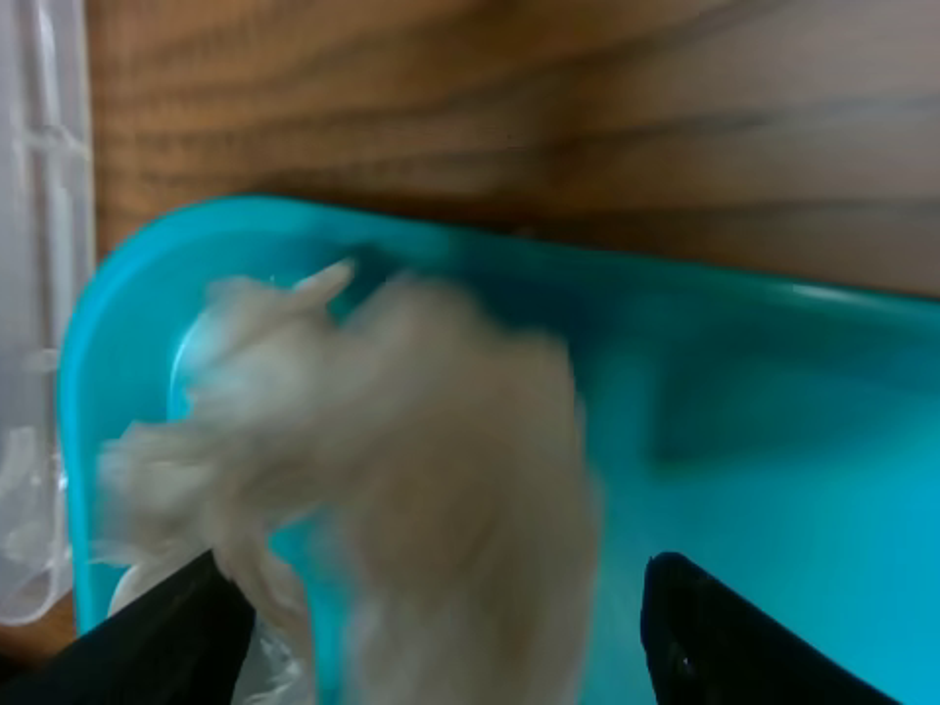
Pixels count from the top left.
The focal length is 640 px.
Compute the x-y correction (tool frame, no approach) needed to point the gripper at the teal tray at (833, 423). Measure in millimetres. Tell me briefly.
It needs 63 millimetres right and 17 millimetres up.
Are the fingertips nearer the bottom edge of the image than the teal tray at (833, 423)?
Yes.
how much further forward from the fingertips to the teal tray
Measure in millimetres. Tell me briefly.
17 millimetres or so.
